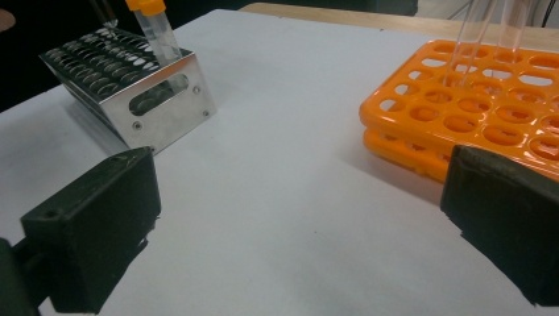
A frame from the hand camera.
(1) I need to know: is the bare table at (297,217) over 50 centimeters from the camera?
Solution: Nope.
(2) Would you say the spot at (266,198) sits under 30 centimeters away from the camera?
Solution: Yep.
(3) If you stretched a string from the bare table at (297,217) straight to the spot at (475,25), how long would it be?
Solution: ~17 centimeters
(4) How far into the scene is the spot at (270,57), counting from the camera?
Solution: 41 centimeters from the camera.
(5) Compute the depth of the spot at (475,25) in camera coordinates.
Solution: Estimated at 18 centimeters.
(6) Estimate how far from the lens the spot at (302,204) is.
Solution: Close to 22 centimeters.
